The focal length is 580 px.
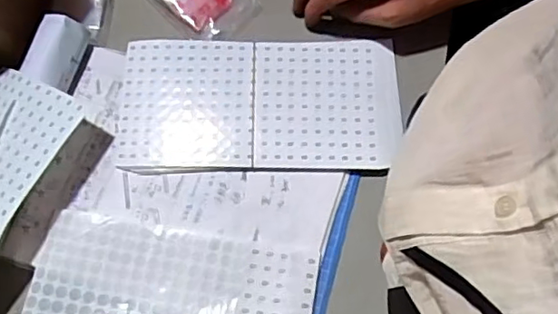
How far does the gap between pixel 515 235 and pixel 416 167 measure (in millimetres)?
66

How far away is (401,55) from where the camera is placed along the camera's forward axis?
545 millimetres

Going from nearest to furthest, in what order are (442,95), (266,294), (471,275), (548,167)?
(548,167)
(471,275)
(442,95)
(266,294)

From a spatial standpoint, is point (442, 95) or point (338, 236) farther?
point (338, 236)

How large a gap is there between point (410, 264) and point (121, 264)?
26.0 cm

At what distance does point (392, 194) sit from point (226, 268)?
0.650 feet

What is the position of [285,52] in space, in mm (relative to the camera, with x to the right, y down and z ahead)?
(6, -97, 541)

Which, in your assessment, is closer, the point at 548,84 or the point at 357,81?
the point at 548,84

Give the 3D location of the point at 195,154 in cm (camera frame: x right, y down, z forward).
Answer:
(-7.3, -0.2, 50.8)

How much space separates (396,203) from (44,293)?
308mm

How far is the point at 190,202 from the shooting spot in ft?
1.65

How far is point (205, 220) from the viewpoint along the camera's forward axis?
1.629 feet

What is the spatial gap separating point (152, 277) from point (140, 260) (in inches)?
0.69

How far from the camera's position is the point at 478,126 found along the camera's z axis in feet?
1.08

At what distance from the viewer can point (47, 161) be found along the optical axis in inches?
18.43

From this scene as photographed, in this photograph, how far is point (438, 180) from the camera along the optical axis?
0.31 metres

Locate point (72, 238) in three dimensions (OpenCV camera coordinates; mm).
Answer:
(-175, 69, 486)

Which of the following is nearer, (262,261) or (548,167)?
(548,167)

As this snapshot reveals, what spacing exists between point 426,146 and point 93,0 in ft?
1.25

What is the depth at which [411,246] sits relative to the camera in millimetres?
313

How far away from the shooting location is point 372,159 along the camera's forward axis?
0.50 m

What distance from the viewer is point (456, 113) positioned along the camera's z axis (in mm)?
357

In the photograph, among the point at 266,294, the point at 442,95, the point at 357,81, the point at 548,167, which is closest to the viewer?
the point at 548,167
